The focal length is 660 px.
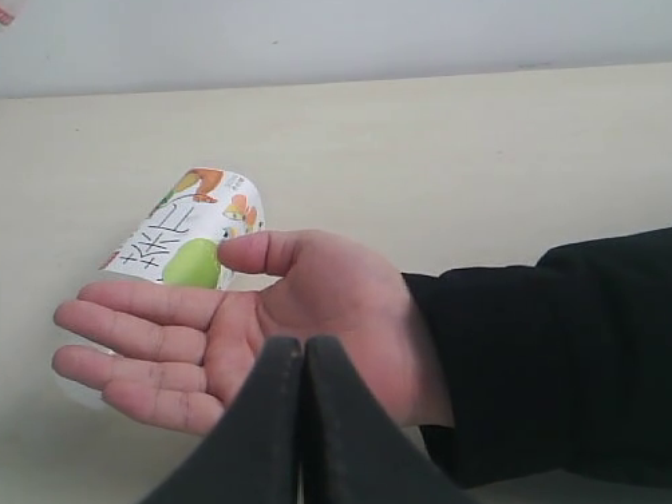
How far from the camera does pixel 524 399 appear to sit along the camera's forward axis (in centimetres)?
25.1

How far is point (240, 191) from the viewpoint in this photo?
17.05 inches

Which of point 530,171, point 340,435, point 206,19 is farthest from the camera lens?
point 206,19

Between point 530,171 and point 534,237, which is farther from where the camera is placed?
point 530,171

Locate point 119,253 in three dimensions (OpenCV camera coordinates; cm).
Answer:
(-12.9, 0.1, 38.8)

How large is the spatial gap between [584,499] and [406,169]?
0.930ft

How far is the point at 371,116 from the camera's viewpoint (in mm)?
603

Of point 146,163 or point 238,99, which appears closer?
point 146,163

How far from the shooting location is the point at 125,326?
282mm

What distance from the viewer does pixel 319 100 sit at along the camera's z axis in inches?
25.03

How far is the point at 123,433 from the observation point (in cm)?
36.9

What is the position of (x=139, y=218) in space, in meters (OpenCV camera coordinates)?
(-0.156, -0.026, 0.516)

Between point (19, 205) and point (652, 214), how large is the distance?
490 millimetres

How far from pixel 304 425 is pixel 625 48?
639 mm

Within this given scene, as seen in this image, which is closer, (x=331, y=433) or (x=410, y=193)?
(x=331, y=433)

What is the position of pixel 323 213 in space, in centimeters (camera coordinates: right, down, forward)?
(-1.0, -3.0, 50.1)

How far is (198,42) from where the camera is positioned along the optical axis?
2.100ft

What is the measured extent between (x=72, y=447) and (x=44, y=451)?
0.051 ft

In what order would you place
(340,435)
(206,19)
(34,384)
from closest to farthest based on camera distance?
1. (340,435)
2. (34,384)
3. (206,19)

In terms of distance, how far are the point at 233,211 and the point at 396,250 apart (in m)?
0.119

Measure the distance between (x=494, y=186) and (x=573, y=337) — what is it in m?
0.273

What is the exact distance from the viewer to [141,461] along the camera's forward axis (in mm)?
356

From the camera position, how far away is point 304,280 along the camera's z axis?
0.276 meters
